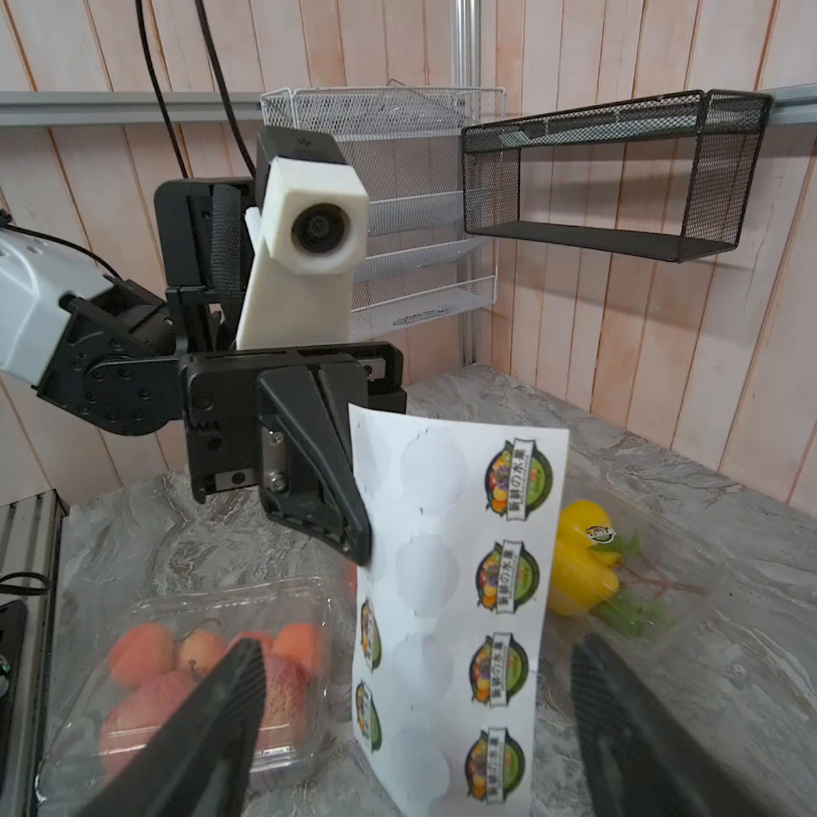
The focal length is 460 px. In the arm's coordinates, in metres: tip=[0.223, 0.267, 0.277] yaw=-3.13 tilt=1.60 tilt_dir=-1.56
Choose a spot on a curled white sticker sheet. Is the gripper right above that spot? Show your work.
Curled white sticker sheet: at (459, 486)
Going straight down, the gripper lands: below the picture
Offset right in the picture ≈ 0.010 m
Offset up in the picture ≈ 0.042 m
Picture right, in the arm's axes = (cos(yaw), sin(yaw)) = (cos(-3.13), sin(-3.13)) = (-1.000, -0.012)
Picture up, in the arm's axes = (-sin(yaw), cos(yaw)) = (0.012, -1.000)
Move = offset right · picture right + offset up · picture up = 0.010 · (-1.000, -0.012) + 0.042 · (0.012, -1.000) = (-0.009, -0.042) m
Goal = tip + move = (0.223, 0.267) + (-0.009, -0.042) = (0.214, 0.225) m
Length of the move = √((-0.009)² + (-0.042)²) = 0.043 m
Lined up (within 0.02 m)? 0.043 ≥ 0.02, so no
